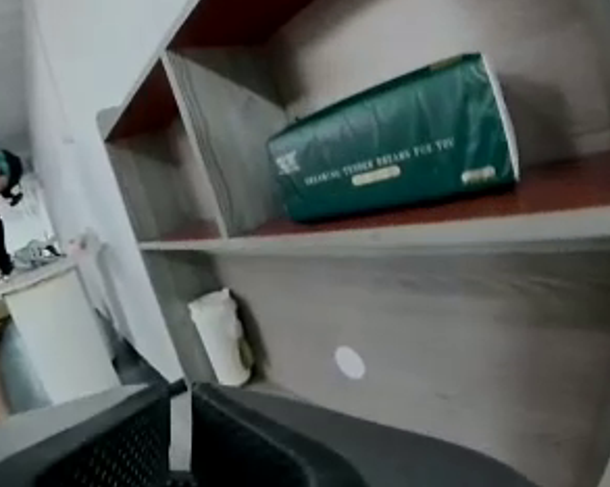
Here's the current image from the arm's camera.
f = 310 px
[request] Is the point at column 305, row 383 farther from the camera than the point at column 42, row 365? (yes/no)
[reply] no
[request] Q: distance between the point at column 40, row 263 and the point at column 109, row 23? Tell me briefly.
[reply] Estimated: 87.7 cm.
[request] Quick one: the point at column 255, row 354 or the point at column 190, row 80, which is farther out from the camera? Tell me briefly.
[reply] The more distant is the point at column 255, row 354.
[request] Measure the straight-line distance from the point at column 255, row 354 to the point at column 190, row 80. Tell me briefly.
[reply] About 51.0 cm.
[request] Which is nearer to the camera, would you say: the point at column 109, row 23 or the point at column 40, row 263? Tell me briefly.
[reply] The point at column 109, row 23, it seems.
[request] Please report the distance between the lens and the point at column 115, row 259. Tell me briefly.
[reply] Close to 119.4 cm.
